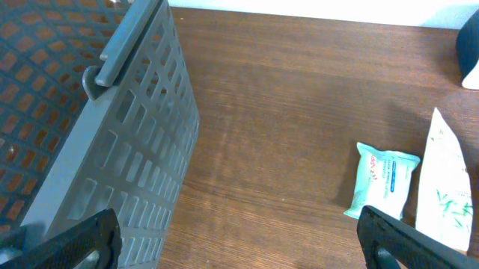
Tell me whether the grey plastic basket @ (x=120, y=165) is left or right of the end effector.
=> left
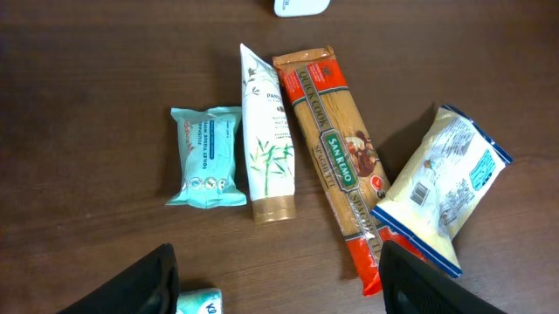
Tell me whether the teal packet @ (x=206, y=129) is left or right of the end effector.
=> left
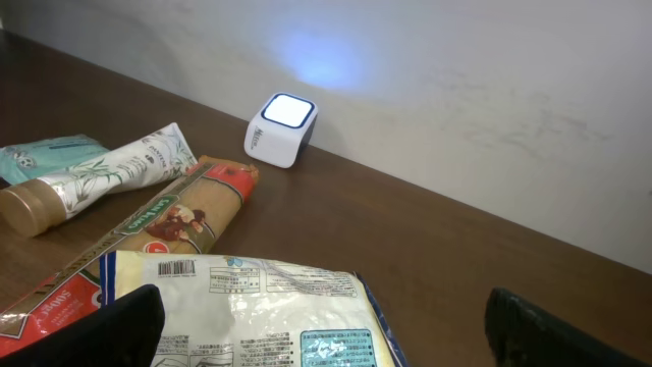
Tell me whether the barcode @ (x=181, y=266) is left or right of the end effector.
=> left
